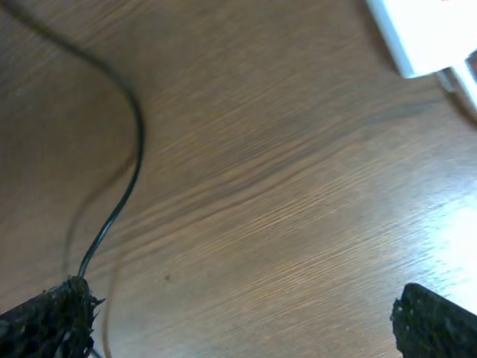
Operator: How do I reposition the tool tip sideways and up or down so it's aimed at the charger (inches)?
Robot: 4.9 inches right and 2.8 inches up
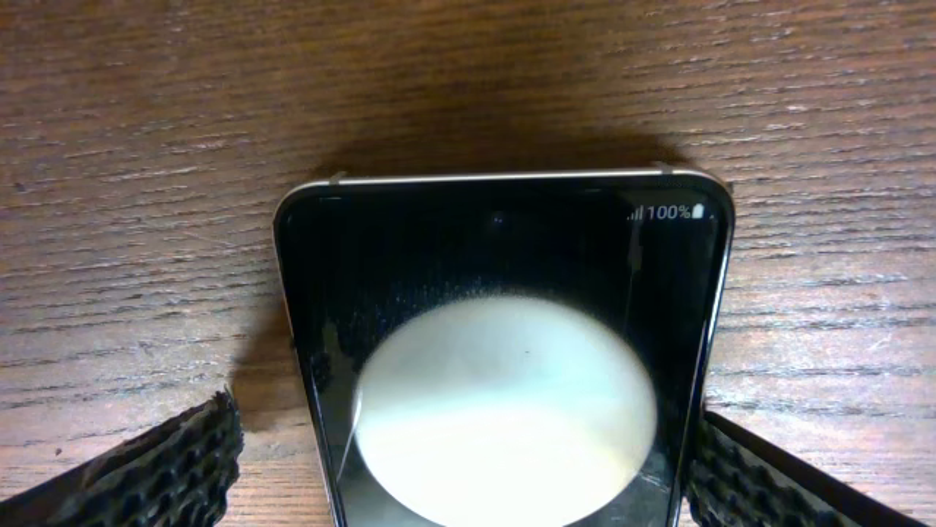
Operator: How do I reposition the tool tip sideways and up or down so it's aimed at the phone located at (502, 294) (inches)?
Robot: 0.3 inches right and 1.3 inches up
